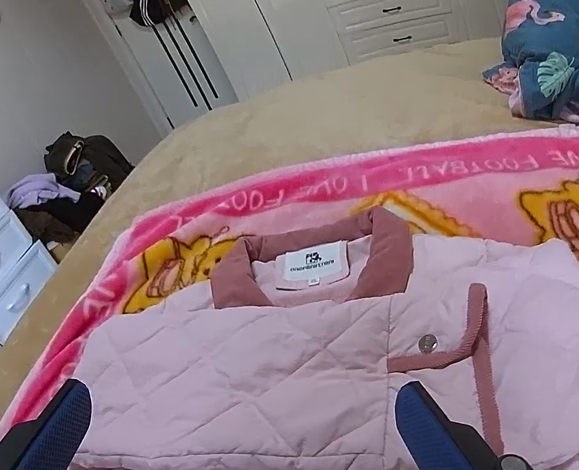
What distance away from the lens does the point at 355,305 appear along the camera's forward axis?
0.306m

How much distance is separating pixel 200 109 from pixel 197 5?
117.9cm

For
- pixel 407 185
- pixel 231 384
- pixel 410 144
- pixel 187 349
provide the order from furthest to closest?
pixel 410 144
pixel 407 185
pixel 187 349
pixel 231 384

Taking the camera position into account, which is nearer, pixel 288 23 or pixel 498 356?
pixel 498 356

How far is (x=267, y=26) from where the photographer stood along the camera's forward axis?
2.202m

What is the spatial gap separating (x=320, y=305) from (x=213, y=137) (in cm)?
101.8

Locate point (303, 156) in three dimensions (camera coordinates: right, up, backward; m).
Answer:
(0.033, 0.170, -0.813)

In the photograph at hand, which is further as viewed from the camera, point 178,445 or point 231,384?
point 231,384

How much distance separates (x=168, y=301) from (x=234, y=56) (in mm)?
2280

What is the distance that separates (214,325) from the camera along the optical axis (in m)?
0.343

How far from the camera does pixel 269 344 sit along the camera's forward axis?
0.299 m

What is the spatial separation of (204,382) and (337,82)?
123.5 centimetres

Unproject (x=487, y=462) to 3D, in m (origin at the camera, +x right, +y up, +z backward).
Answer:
(0.048, -0.050, -0.066)

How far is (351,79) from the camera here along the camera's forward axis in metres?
1.268

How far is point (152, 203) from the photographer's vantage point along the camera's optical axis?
0.915 metres

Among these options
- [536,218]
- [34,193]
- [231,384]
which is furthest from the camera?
[34,193]

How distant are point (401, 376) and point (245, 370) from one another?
12.2 centimetres

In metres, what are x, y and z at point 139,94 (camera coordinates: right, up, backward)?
(-1.321, 1.331, -3.108)

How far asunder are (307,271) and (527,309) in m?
0.255

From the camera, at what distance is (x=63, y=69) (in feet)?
7.298

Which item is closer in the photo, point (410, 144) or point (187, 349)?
point (187, 349)

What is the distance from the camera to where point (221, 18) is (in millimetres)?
2174

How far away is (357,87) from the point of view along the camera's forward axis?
45.38 inches
